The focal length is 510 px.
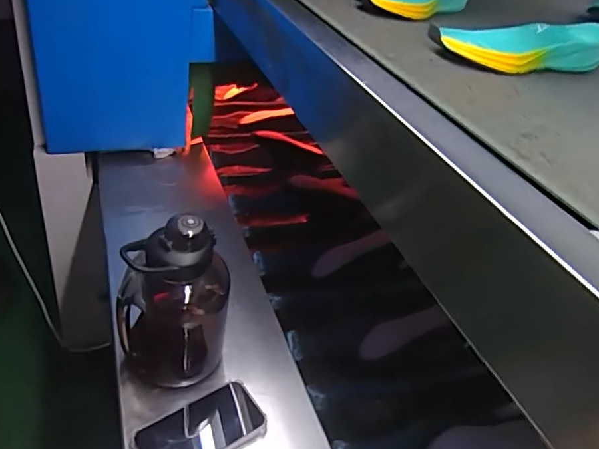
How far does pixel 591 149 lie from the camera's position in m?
0.420

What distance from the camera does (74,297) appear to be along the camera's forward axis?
51.89 inches

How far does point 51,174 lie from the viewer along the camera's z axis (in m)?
1.062

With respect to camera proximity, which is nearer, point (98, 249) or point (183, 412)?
point (183, 412)

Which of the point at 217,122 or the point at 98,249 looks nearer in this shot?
the point at 98,249

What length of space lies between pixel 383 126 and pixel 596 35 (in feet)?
1.518

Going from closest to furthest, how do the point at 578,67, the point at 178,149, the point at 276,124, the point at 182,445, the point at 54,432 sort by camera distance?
the point at 578,67 < the point at 182,445 < the point at 178,149 < the point at 276,124 < the point at 54,432

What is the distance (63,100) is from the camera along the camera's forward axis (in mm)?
1409

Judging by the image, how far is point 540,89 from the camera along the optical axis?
1.745ft

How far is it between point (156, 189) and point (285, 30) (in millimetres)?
499

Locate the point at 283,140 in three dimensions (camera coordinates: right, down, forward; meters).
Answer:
(-0.044, -0.213, 1.263)

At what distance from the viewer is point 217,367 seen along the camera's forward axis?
2.206 feet

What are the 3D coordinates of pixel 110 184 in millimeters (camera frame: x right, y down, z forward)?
(-391, -82, 1010)

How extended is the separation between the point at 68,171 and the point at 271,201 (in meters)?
0.448

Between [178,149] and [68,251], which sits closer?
[178,149]

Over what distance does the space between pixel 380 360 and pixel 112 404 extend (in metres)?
1.311

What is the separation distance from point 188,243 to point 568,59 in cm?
46.4

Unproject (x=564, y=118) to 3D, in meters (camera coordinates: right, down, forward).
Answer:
(0.234, -0.095, 0.471)

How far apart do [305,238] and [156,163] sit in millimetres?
369

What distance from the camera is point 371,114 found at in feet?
3.285

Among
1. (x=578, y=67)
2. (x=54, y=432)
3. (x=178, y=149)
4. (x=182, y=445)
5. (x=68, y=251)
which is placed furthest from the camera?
(x=54, y=432)

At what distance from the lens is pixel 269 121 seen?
1.366 meters

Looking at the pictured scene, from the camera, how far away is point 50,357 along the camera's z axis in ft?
5.838
